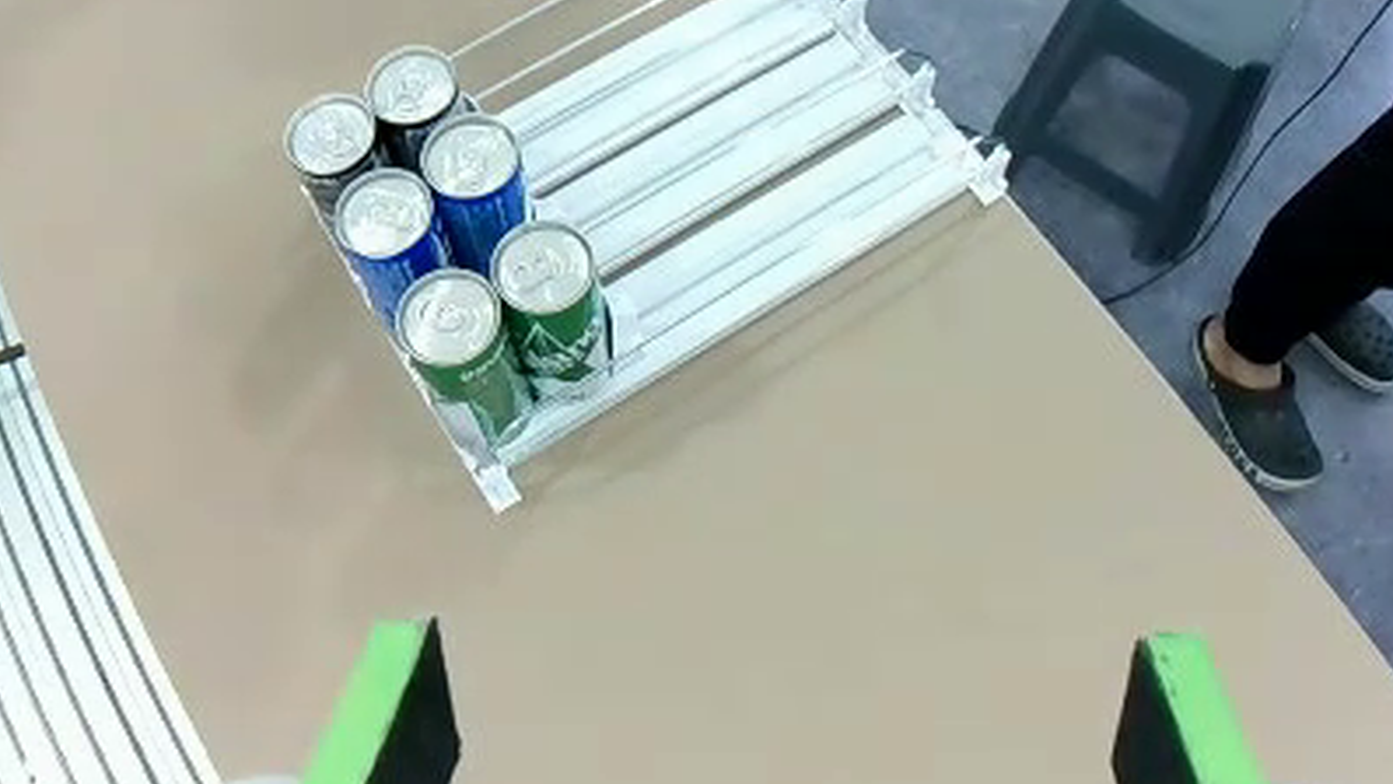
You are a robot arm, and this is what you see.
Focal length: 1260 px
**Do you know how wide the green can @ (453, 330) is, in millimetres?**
45 millimetres

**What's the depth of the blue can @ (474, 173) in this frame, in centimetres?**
63.3 centimetres

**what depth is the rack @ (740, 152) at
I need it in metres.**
0.802 metres

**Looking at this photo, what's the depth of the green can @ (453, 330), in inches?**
23.5 inches

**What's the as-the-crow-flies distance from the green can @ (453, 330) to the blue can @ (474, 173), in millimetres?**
88 millimetres

